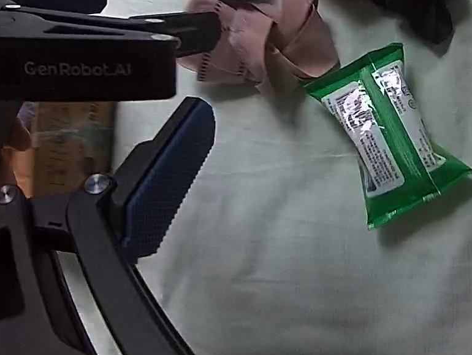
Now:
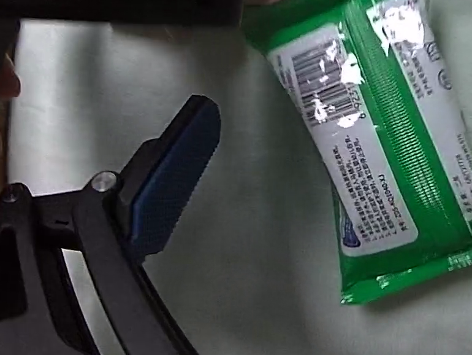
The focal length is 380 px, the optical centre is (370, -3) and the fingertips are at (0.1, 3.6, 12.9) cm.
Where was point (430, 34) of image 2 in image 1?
[404, 83]
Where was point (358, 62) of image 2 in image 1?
[370, 98]
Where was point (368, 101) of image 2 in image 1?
[376, 116]
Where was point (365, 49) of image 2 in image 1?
[372, 92]
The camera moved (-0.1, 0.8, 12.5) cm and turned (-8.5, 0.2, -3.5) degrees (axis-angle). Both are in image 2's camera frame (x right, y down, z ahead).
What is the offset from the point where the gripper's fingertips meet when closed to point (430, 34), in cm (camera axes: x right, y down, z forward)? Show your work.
Same point in image 1: (404, 83)
Lens distortion: small
Without the rotation = (404, 83) rotated by (8.5, -0.2, 3.5) degrees = (398, 27)
Shift in x = 398 - 430 = -32 px
Pixels from centre = 398 - 370 = 28 px
Depth = (focal length · move right - pixels from centre · move ahead) / shift = (380 · (-0.1) - 28 · 12.5) / (-32) = (-38 - 350) / (-32) = -388 / (-32) = 12.1 cm
Right of the camera = (x - centre x) · depth / focal length = (430 - 370) · 12.1 / 380 = 1.9 cm
Down from the camera = (y - centre y) · depth / focal length = (34 - (-3)) · 12.1 / 380 = 1.2 cm
From the fingertips = (right, down, depth) - fingertips = (1.9, 1.2, 12.1) - (0.1, 3.6, 12.9) = (1.8, -2.4, -0.8) cm
Is that point where the fingertips would close? no
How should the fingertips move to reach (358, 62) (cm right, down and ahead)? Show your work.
Same point in image 1: (370, 98)
Lens distortion: too large to triangulate
Depth ≈ 12.1 cm
Right of the camera = (x - centre x) · depth / focal length = (358 - 370) · 12.1 / 380 = -0.4 cm
Down from the camera = (y - centre y) · depth / focal length = (62 - (-3)) · 12.1 / 380 = 2.1 cm
From the fingertips = (right, down, depth) - fingertips = (-0.4, 2.1, 12.1) - (0.1, 3.6, 12.9) = (-0.5, -1.5, -0.8) cm
Is that point where the fingertips would close? maybe
